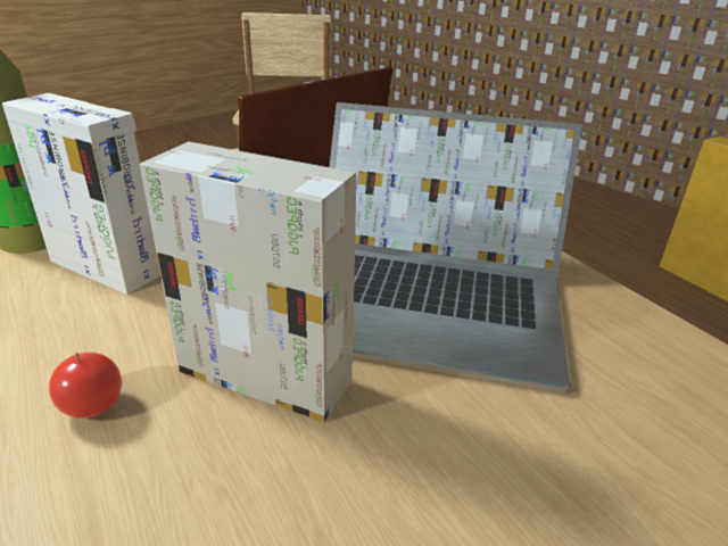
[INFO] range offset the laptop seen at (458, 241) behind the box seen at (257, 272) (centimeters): 29.4
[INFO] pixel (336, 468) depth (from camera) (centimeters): 48.4
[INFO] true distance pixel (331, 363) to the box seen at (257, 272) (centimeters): 11.0
